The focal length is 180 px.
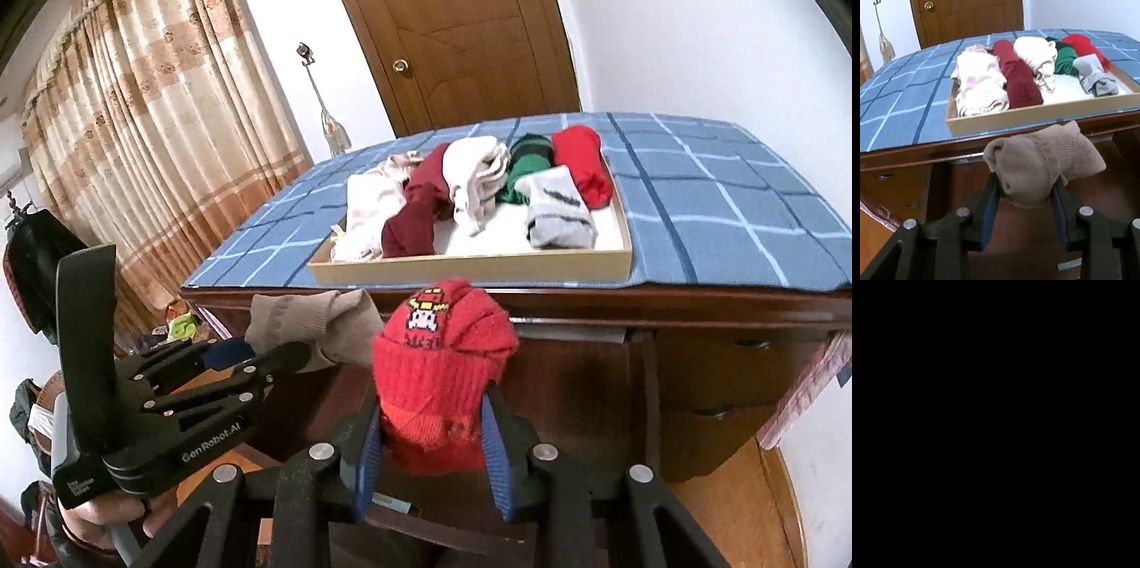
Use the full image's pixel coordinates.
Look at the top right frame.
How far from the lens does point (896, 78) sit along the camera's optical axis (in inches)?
17.91

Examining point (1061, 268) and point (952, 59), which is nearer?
point (1061, 268)

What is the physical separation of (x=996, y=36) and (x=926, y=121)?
0.501 meters

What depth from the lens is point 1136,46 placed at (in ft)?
1.501

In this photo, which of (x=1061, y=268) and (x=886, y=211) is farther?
(x=886, y=211)

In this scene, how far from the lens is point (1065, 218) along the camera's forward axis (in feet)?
0.241

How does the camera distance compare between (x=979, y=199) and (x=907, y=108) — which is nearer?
(x=979, y=199)

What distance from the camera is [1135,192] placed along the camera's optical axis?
0.277 m

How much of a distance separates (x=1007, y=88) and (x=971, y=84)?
0.207 ft

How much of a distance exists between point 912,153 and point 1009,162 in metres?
0.215

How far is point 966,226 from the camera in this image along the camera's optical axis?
7.5 centimetres

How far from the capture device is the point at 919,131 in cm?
26.3

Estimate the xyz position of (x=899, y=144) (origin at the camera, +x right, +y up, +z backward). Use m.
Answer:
(-0.159, -0.008, -0.250)

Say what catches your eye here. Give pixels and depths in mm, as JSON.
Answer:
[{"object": "blue checked cloth", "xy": [892, 96], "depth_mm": 377}, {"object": "dark wooden desk", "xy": [892, 163], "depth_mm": 285}, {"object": "beige roll", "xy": [1044, 163], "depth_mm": 100}, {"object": "shallow cardboard tray", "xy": [1044, 115], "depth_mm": 228}, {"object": "table", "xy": [882, 120], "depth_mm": 310}]

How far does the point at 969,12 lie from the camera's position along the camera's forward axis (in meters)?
1.127

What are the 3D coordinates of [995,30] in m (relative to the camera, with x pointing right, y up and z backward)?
(-0.065, 0.916, -1.312)

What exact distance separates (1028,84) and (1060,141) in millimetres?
137

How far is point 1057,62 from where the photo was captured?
0.310m
